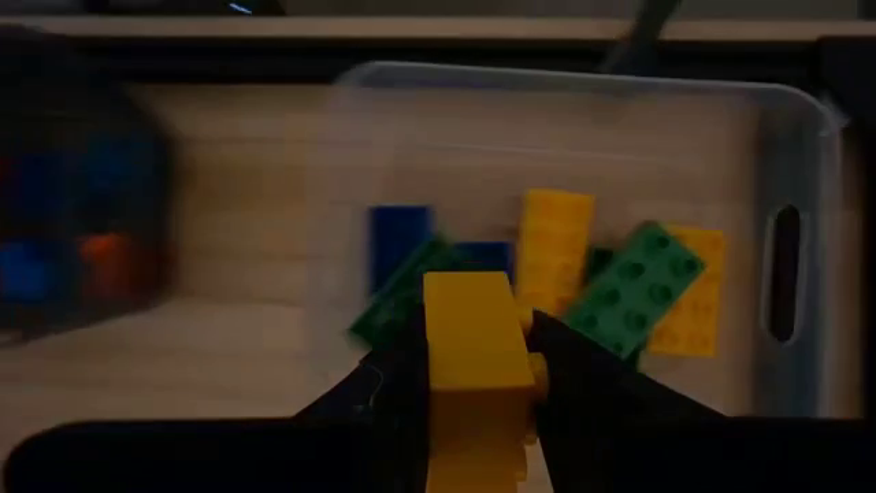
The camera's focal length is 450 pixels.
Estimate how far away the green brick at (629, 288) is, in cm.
18.9
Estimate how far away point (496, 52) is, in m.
0.245
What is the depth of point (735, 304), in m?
0.236
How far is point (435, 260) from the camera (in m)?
0.200
